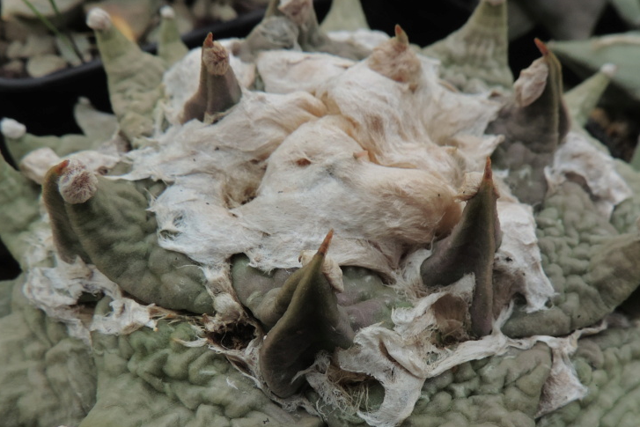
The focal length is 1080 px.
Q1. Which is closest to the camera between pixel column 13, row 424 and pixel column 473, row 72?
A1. pixel column 13, row 424

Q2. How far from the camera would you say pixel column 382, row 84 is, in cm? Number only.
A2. 18.0

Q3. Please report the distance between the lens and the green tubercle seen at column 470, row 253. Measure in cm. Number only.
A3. 16.2

